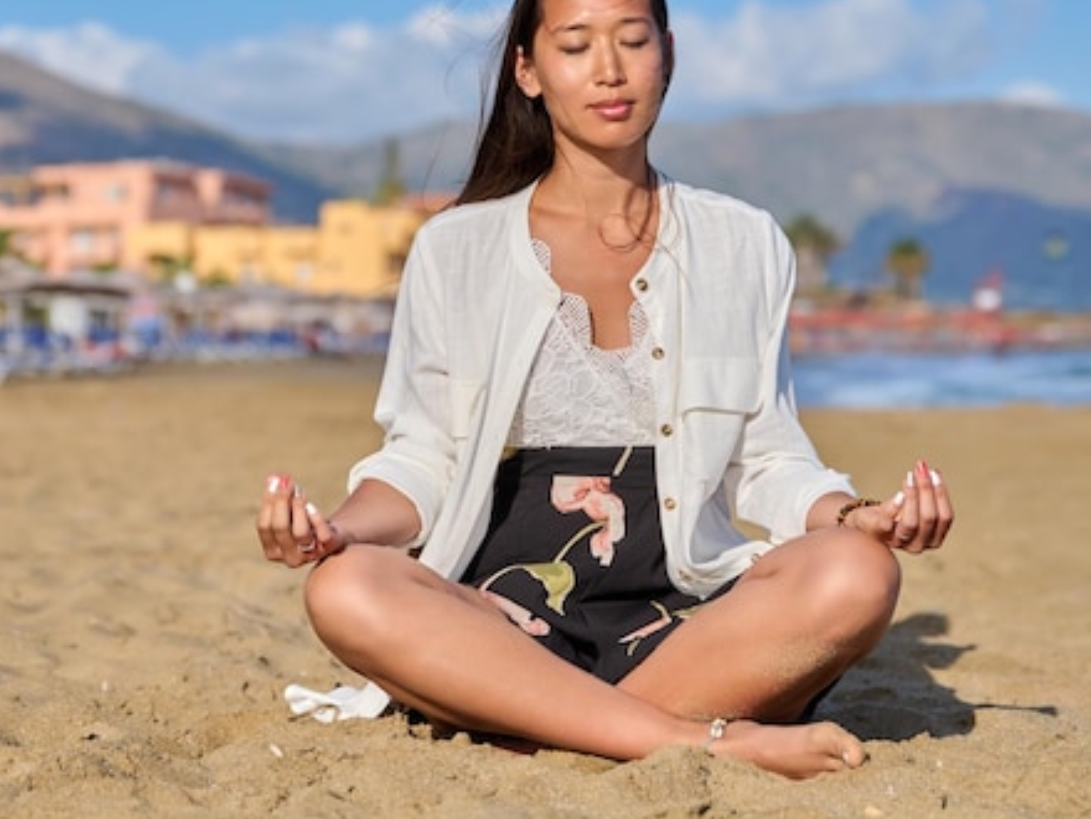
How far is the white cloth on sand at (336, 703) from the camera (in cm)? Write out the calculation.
Edges: (284, 701), (391, 699)
Physical size ~ 19.0 cm
Size in pixels = sqrt((391 - 284)**2 + (701 - 699)**2) = 107 px
Focal length ~ 1500 px
Distance from the camera = focal length * physical size / size in pixels = 1500 * 19.0 / 107 = 266.4 cm
